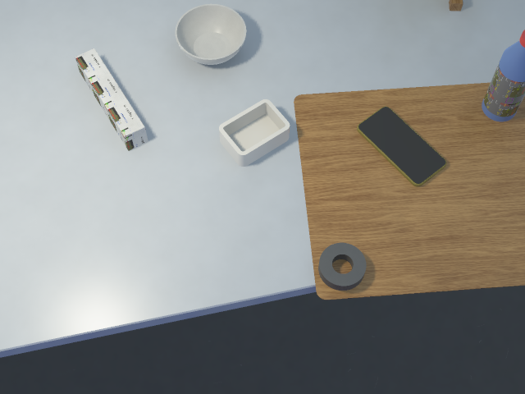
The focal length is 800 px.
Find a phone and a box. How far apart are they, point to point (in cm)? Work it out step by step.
Phone: pixel (401, 146), depth: about 130.6 cm
Box: pixel (111, 99), depth: about 130.5 cm
Gap across the image: about 48.0 cm
Depth gap = 130.6 - 130.5 = 0.1 cm
Distance = sqrt(gap across the image^2 + depth gap^2) = sqrt(48.0^2 + 0.1^2) = 48.0 cm
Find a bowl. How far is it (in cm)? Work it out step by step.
Position in the image: (211, 34)
Edge pixels: (175, 34), (245, 34)
Span in the image = 245 - 175 = 70 px
Physical span: about 12.1 cm
Distance from the camera = focal length * physical span / span in the image = 800 * 12.1 / 70 = 138.3 cm
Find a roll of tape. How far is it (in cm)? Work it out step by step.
Position in the image: (337, 277)
Edge pixels: (318, 266), (366, 266)
Span in the image = 366 - 318 = 48 px
Physical span: about 7.1 cm
Distance from the camera = focal length * physical span / span in the image = 800 * 7.1 / 48 = 118.3 cm
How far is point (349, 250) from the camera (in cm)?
120.6
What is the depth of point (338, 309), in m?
2.18
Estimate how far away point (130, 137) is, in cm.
128.3
